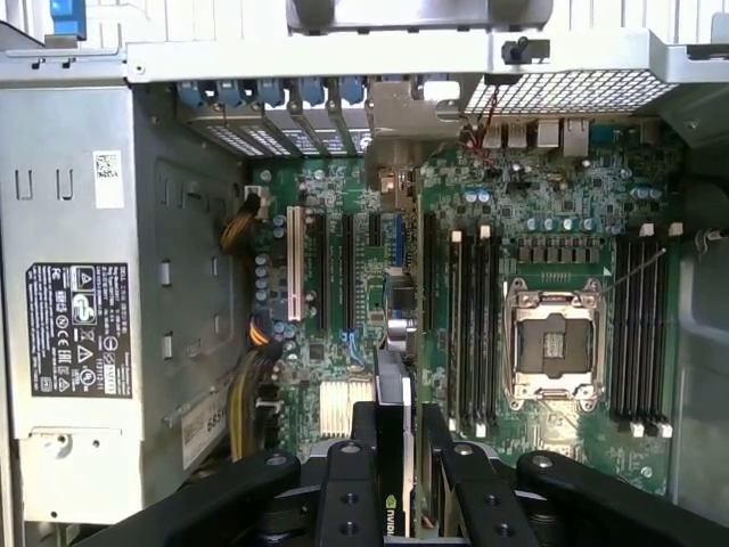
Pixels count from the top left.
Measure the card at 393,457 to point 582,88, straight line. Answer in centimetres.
22.3 cm
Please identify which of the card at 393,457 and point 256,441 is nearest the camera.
The card at 393,457
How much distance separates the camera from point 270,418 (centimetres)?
35.1 cm
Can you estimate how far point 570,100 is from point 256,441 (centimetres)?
30.0 cm
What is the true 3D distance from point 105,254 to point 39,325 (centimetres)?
4.8 cm
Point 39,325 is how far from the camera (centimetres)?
21.2 cm
